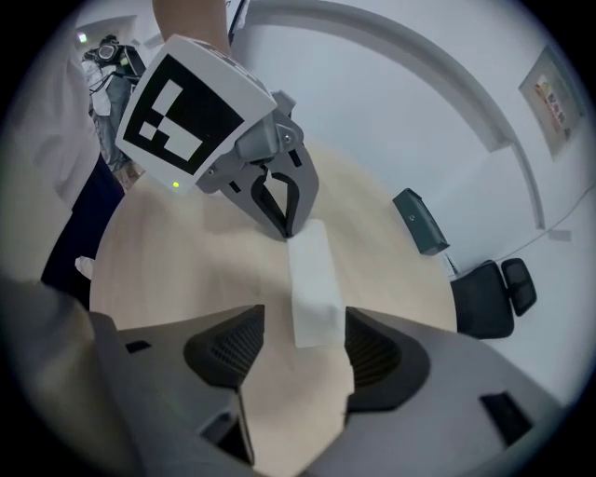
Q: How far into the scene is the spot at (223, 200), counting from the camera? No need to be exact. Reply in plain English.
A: About 8 in.
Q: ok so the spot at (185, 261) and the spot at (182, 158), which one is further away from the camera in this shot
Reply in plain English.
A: My answer is the spot at (185, 261).
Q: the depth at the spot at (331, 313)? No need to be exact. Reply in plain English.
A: That's 6 in.
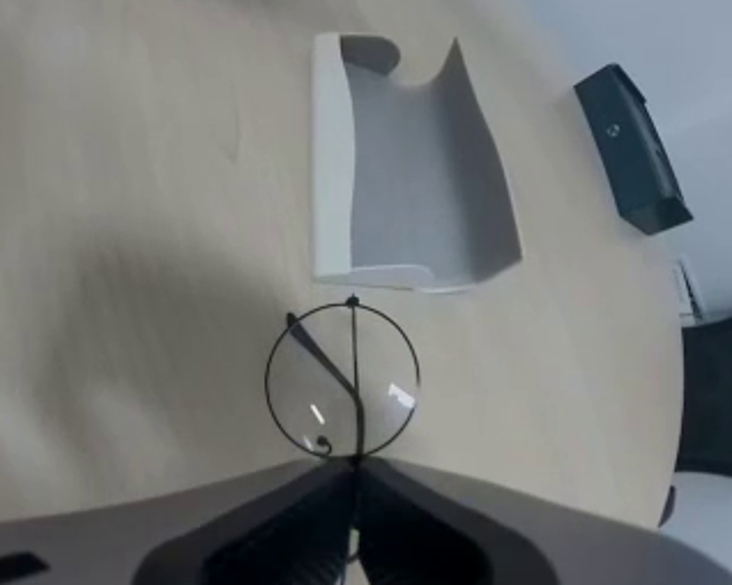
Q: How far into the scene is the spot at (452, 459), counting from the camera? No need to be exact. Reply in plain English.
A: About 7 in.
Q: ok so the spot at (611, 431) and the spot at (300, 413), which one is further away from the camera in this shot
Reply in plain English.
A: My answer is the spot at (611, 431).
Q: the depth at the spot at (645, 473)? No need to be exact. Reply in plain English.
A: That's 13 in.
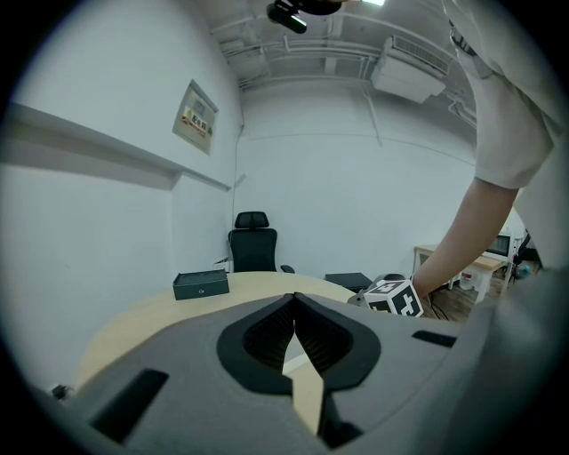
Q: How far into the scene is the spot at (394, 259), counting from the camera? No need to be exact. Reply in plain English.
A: About 53 in.
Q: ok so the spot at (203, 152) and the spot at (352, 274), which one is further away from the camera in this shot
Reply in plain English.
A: My answer is the spot at (352, 274).
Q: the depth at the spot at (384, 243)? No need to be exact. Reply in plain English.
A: That's 54 in.
